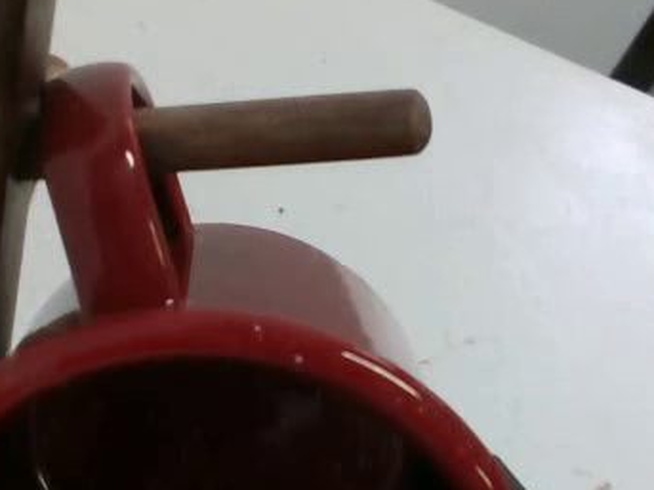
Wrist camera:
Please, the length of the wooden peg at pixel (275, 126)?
Around 4.0 centimetres

